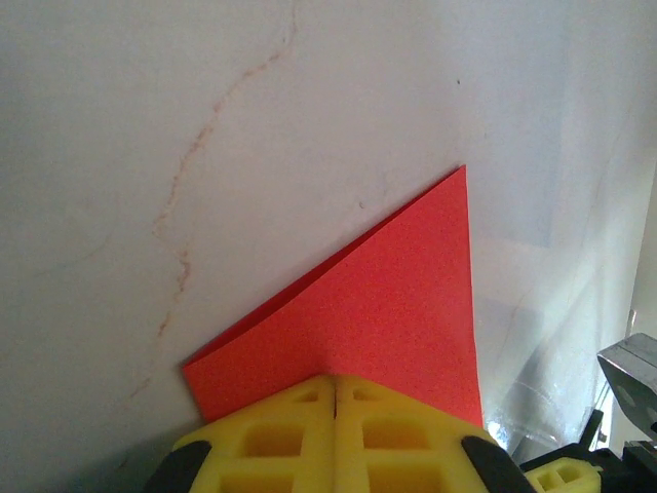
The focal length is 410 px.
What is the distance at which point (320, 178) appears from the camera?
8.1 cm

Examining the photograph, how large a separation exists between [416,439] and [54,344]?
0.059 metres

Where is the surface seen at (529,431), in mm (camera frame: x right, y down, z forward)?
(125, 117, 251)

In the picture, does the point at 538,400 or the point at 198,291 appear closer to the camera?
the point at 198,291

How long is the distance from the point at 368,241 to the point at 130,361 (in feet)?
0.181

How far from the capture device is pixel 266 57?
6.7 cm

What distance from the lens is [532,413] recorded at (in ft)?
0.806

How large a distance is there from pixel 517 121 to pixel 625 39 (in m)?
0.165

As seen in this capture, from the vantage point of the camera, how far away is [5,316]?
48 millimetres

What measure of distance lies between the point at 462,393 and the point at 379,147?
4.29 inches

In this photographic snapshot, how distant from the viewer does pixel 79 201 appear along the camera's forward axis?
0.168 feet

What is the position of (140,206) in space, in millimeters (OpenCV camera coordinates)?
(-27, -6, 57)

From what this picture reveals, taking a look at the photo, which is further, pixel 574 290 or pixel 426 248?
pixel 574 290

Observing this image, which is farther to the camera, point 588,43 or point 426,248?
point 588,43

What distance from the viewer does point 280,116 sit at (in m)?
0.071

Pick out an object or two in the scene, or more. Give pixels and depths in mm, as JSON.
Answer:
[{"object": "faint reddish squiggly stain", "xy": [184, 272], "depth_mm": 64}, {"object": "white tabletop", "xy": [154, 103], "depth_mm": 56}]

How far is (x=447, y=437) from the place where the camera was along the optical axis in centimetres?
6.4

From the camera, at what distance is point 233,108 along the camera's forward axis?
0.064 metres
